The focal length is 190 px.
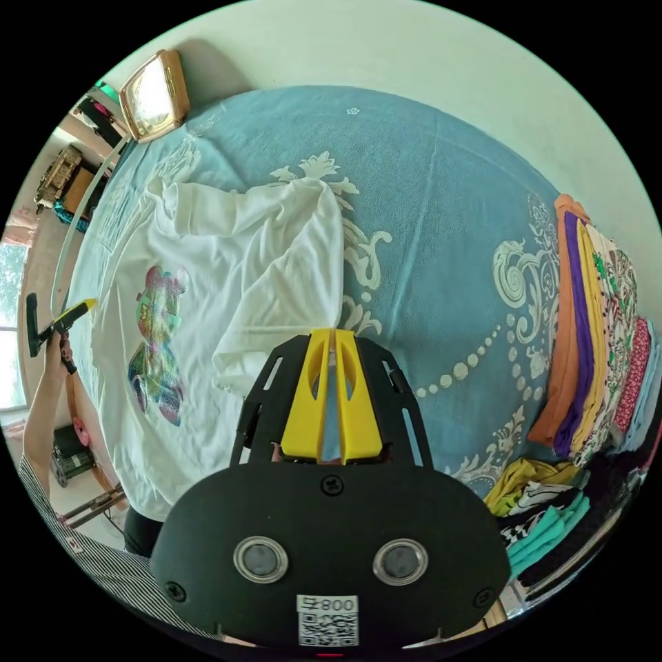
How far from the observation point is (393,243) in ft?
0.711

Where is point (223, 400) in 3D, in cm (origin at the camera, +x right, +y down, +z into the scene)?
(-14.9, 8.8, 23.3)

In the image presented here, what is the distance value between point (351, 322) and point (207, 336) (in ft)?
0.648

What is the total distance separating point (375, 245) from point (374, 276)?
0.133 ft

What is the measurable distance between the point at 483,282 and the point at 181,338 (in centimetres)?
44.1

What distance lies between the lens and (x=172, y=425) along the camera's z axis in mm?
243

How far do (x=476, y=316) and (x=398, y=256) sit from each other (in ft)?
0.417

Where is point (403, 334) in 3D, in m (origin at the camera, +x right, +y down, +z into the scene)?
(0.085, -0.002, 0.218)

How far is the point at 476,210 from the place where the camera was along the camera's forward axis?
0.200m

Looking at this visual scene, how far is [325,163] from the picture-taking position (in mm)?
220

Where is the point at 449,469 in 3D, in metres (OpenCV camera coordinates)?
(0.170, 0.191, 0.205)

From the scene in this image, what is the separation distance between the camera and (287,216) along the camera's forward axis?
22.2 cm

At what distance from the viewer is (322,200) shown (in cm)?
21.5

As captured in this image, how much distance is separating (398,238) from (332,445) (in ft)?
0.895

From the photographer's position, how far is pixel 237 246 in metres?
0.230

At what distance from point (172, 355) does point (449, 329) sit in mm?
401

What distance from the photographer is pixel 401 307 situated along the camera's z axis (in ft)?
0.714

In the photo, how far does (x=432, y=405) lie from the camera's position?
0.212m
